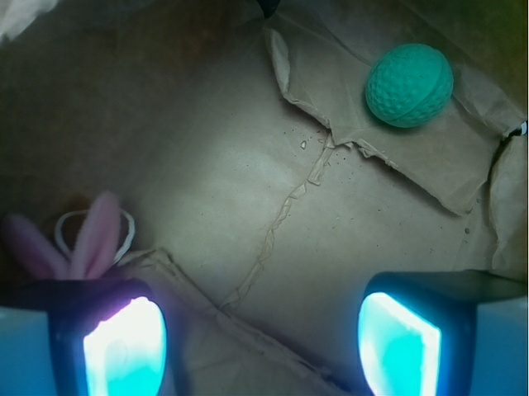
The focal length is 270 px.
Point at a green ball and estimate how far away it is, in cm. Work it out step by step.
Location: (410, 82)
Edges: (390, 124), (429, 46)
Size in the image = sqrt((429 - 390)^2 + (124 - 46)^2) = 87 px
True size ≈ 4.1 cm
Depth = focal length * true size / size in the image = 270 * 4.1 / 87 = 12.7 cm
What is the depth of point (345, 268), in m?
0.14
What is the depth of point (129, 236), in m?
0.12
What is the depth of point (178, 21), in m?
0.12
